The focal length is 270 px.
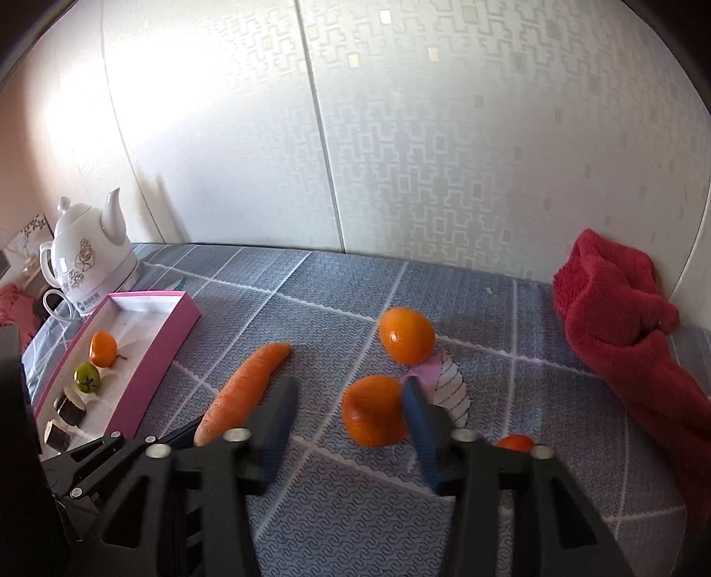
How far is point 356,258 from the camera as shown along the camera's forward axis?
274 millimetres

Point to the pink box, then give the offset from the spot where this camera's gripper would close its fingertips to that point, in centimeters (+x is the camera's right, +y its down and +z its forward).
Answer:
(150,355), offset (-17.0, 0.2, 5.6)

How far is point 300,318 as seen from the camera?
0.224 meters

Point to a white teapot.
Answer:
[90, 262]

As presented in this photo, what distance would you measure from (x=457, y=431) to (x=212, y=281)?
304 millimetres

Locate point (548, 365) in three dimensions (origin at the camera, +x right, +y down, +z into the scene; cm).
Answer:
(13.6, 3.8, 14.8)

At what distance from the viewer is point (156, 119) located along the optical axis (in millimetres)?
249

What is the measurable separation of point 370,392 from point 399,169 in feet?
0.588

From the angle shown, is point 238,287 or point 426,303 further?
point 238,287

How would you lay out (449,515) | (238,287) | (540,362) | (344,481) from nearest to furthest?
(449,515), (344,481), (540,362), (238,287)

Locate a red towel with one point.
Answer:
[630,337]

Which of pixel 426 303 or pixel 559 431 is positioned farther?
pixel 426 303

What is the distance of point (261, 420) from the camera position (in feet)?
0.281

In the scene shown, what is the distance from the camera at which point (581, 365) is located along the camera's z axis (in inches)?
5.52

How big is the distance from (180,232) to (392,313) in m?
0.438

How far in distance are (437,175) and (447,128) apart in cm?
4.3

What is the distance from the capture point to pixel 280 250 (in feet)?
1.017

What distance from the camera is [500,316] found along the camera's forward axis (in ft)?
0.622

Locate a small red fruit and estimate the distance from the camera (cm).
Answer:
[515, 443], 10.3 cm

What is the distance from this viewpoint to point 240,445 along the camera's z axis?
0.237ft

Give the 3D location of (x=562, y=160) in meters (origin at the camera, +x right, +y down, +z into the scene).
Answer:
(0.158, -0.111, 0.134)
